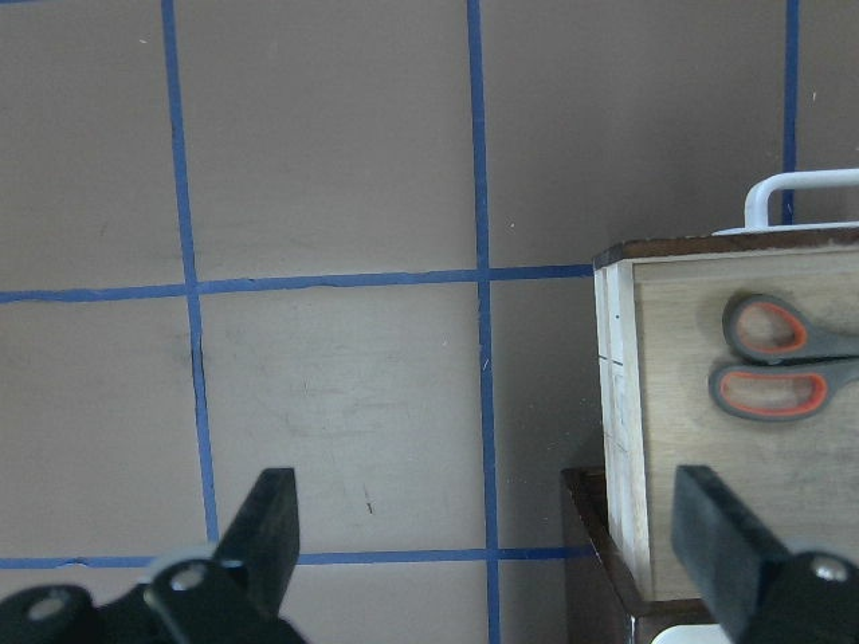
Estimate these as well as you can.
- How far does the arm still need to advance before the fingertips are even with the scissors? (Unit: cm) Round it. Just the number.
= 22
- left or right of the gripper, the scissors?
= right
